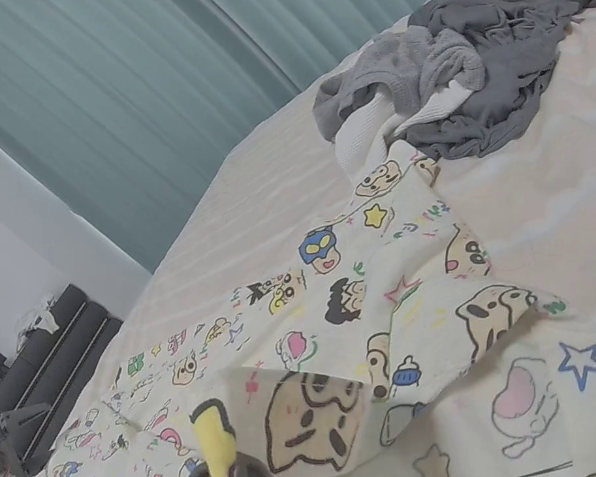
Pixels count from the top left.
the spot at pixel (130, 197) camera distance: 200.4 cm.
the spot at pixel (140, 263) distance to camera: 239.2 cm.
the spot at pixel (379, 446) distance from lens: 16.1 cm.
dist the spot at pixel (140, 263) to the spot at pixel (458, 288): 255.8 cm.
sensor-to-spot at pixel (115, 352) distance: 60.4 cm.
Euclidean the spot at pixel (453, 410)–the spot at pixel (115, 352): 65.6 cm.
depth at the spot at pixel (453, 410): 15.5 cm.
